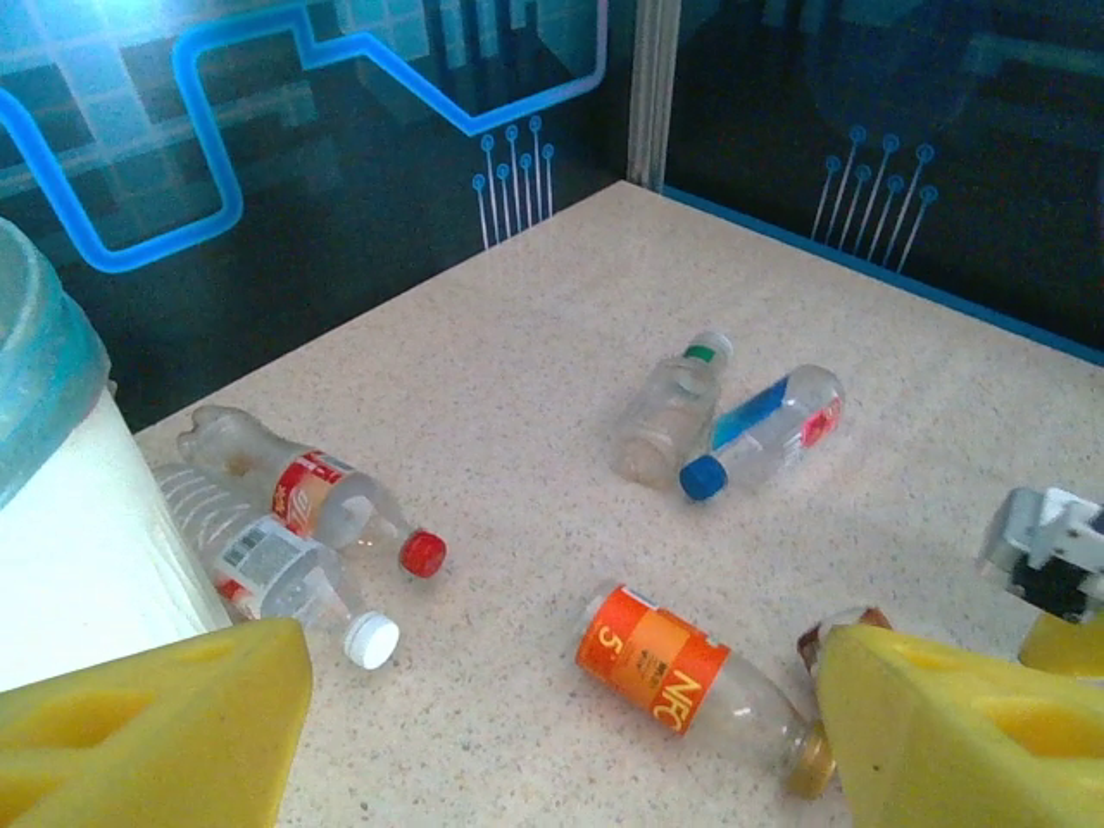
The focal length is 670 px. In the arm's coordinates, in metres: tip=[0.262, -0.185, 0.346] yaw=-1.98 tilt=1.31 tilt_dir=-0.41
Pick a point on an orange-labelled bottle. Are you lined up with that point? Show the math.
Orange-labelled bottle: pixel (690, 663)
Where the gripper would land, going straight down: below the image
Offset right in the image ≈ 0.069 m
Offset up in the image ≈ 0.139 m
Image right, in the arm's axes = (cos(yaw), sin(yaw)) = (cos(-1.98), sin(-1.98)) = (-0.398, -0.917)
Image up, in the arm's axes = (-sin(yaw), cos(yaw)) = (0.917, -0.398)
Move = offset right × image right + offset up × image up = 0.069 × (-0.398, -0.917) + 0.139 × (0.917, -0.398) = (0.100, -0.119) m
Goal = tip + move = (0.262, -0.185) + (0.100, -0.119) = (0.362, -0.304) m
Length of the move = √(0.100² + (-0.119)²) = 0.155 m
Lined up (within 0.02 m)? 0.155 ≥ 0.02, so no
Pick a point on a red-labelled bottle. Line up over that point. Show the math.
Red-labelled bottle: pixel (313, 492)
Where the gripper would land, going straight down: below the image
Offset right in the image ≈ -0.178 m
Offset up in the image ≈ 0.263 m
Image right, in the arm's axes = (cos(yaw), sin(yaw)) = (cos(-1.98), sin(-1.98)) = (-0.398, -0.917)
Image up, in the arm's axes = (-sin(yaw), cos(yaw)) = (0.917, -0.398)
Move = offset right × image right + offset up × image up = -0.178 × (-0.398, -0.917) + 0.263 × (0.917, -0.398) = (0.312, 0.059) m
Goal = tip + move = (0.262, -0.185) + (0.312, 0.059) = (0.574, -0.126) m
Length of the move = √(0.312² + 0.059²) = 0.318 m
Lined up before moving (within 0.02 m)? 0.318 ≥ 0.02, so no
